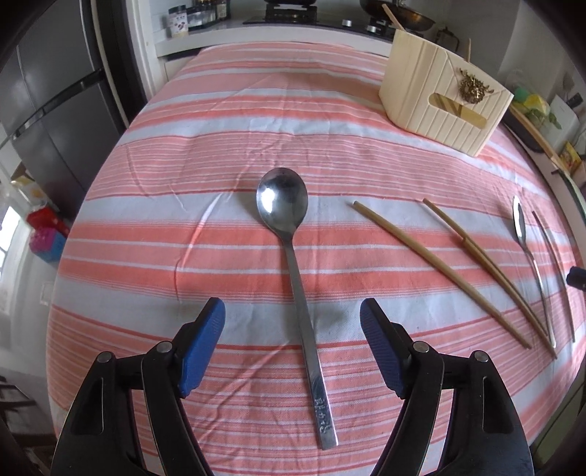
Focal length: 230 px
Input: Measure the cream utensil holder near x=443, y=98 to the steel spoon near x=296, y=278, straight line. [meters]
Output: roughly 0.262 meters
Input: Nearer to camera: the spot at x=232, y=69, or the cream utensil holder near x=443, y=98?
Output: the cream utensil holder near x=443, y=98
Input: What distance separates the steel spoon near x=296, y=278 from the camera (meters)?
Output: roughly 0.136 meters
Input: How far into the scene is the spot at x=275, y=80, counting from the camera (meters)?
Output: roughly 0.274 meters
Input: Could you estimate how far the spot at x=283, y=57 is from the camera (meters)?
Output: roughly 0.348 meters
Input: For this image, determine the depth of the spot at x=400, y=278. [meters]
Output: roughly 0.140 meters
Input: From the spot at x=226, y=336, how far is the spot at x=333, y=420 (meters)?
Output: roughly 0.078 meters
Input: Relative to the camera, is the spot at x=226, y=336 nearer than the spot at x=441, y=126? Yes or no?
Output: yes
